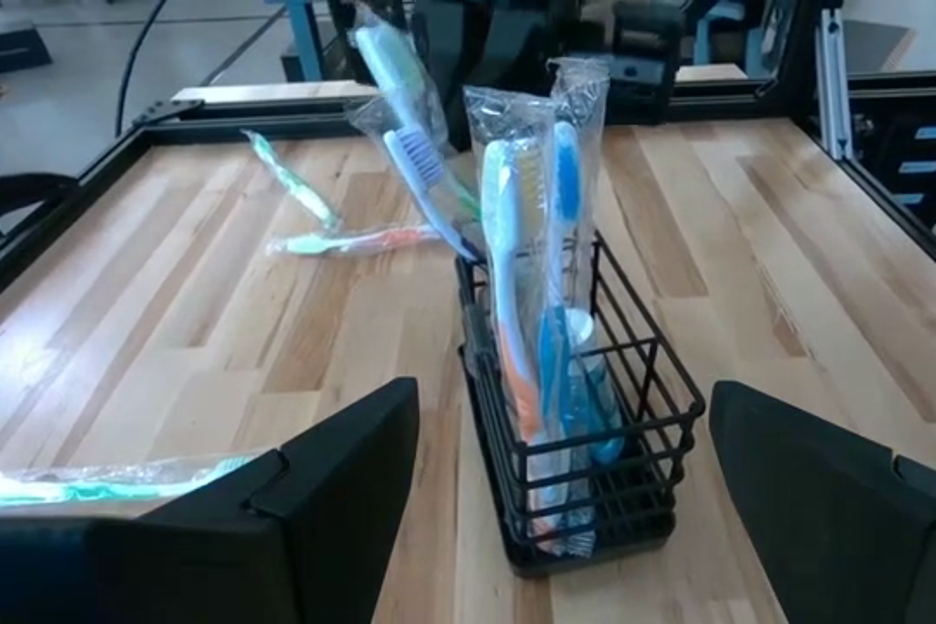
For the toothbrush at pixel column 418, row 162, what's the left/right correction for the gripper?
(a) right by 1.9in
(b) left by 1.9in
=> b
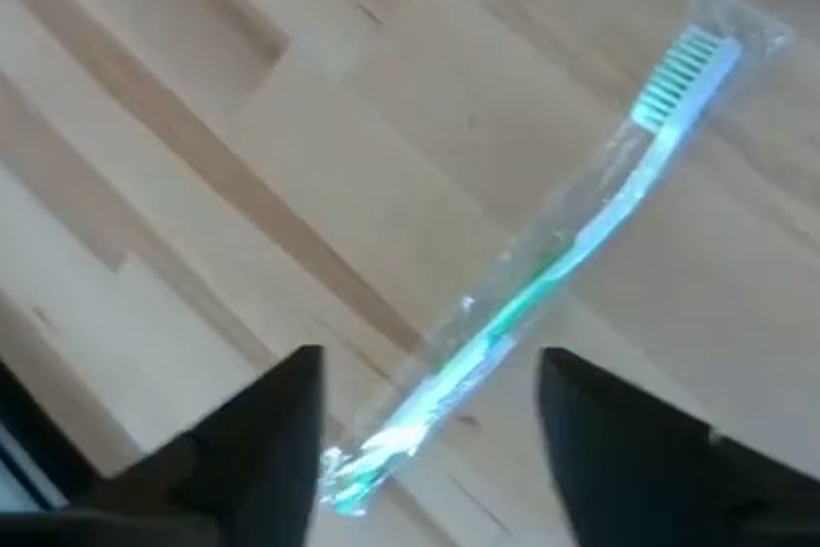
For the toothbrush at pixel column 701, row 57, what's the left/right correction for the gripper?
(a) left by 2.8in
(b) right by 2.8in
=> b
